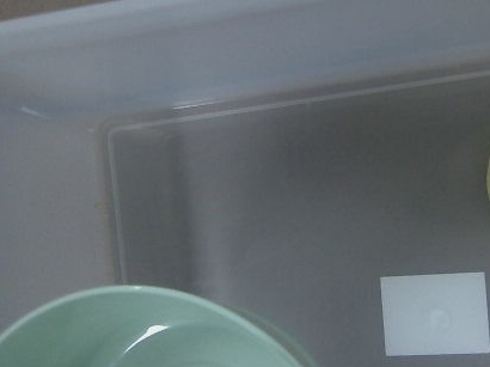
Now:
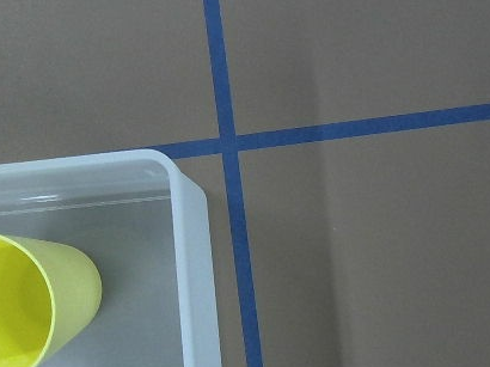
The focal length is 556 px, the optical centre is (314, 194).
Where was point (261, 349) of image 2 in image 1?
out of view
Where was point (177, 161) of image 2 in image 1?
out of view
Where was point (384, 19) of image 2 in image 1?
out of view
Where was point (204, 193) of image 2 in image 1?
out of view
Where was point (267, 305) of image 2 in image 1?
out of view
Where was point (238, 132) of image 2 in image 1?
out of view
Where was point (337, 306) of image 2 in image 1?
out of view
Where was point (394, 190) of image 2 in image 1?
out of view
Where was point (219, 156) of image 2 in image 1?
out of view
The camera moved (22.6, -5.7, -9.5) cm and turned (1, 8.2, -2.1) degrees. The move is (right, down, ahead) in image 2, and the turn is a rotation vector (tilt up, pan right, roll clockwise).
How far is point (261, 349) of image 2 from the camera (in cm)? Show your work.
Same point in image 1: out of view, so can't triangulate
Depth by eye ≈ 34.3 cm
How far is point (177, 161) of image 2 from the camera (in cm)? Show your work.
Same point in image 1: out of view, so can't triangulate
Depth by eye ≈ 34.8 cm
